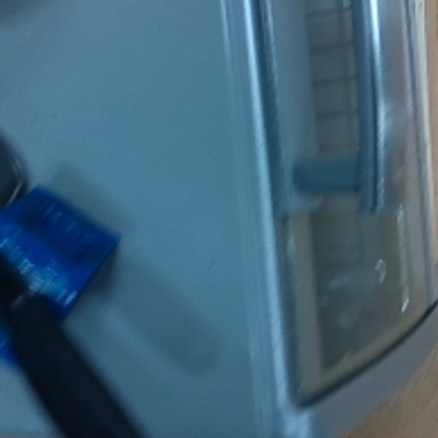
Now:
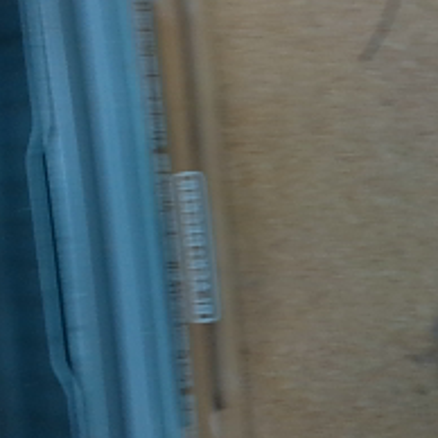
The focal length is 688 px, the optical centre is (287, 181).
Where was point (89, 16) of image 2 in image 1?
out of view
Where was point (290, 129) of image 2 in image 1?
out of view
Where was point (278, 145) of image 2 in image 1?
out of view
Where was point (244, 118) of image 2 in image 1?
out of view
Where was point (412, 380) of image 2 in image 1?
out of view
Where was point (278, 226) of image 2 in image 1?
out of view
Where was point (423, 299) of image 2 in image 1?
out of view
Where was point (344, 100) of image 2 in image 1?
out of view
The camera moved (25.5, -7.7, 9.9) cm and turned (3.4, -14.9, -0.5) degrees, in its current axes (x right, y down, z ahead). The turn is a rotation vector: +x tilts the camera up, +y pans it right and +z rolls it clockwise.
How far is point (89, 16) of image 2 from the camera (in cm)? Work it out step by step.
Match in image 1: out of view, so can't triangulate
Depth by eye ≈ 28.8 cm
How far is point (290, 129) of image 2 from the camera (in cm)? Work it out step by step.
Match in image 1: out of view, so can't triangulate
Depth by eye ≈ 32.1 cm
